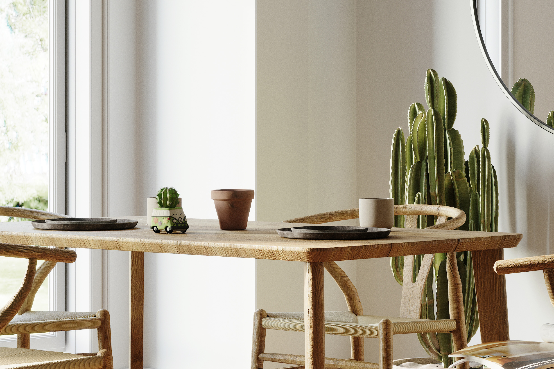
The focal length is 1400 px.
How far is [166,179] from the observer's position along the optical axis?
211 inches

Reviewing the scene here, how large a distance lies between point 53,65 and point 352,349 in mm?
1792

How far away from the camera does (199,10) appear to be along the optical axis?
5235 millimetres

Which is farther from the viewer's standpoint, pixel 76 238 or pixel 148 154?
pixel 148 154

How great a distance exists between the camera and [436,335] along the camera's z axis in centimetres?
472

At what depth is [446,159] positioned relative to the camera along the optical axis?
4.76 m

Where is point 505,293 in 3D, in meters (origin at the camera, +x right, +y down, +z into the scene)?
(0.57, 0.27, 3.47)

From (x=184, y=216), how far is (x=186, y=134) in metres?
1.48

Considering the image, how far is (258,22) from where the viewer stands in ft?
16.7

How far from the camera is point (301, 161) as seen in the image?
524cm

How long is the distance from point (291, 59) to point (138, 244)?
6.63 feet

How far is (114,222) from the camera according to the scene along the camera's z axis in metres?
3.69

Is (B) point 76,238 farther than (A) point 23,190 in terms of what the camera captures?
No

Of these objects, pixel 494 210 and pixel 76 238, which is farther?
pixel 494 210

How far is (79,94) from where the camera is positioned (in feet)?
17.6

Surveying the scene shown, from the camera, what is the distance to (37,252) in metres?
3.06

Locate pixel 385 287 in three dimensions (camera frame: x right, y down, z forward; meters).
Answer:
(0.42, 0.40, 5.41)

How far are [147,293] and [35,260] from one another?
242 centimetres

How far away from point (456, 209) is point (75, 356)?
4.61 feet

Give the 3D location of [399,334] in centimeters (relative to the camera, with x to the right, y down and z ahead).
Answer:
(35, 43, 402)

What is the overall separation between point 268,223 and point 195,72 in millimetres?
1395

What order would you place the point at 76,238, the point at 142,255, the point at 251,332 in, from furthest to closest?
the point at 251,332, the point at 142,255, the point at 76,238

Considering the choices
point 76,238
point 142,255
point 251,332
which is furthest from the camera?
point 251,332
